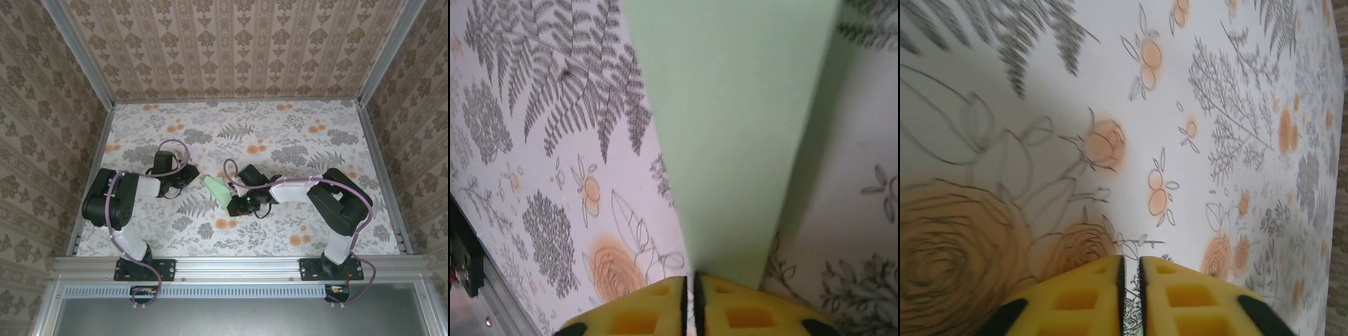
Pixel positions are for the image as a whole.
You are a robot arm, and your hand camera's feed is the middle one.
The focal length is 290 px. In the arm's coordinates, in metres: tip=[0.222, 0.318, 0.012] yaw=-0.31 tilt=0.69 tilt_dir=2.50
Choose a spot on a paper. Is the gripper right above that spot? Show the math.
Paper: pixel (732, 133)
Where the gripper would land: (695, 287)
Gap right in the picture ≈ 0.015 m
Gap up in the picture ≈ 0.050 m
Picture right, in the arm's axes = (cos(yaw), sin(yaw)) = (cos(-0.31), sin(-0.31)) = (0.952, -0.305)
Picture up, in the arm's axes = (-sin(yaw), cos(yaw)) = (0.305, 0.952)
Move = gap right × picture right + gap up × picture up = 0.015 × (0.952, -0.305) + 0.050 × (0.305, 0.952) = (0.030, 0.043) m
New position = tip + move = (0.222, 0.318) + (0.030, 0.043) = (0.252, 0.361) m
Distance to move = √(0.030² + 0.043²) = 0.052 m
Lined up (within 0.02 m)? 0.052 ≥ 0.02, so no
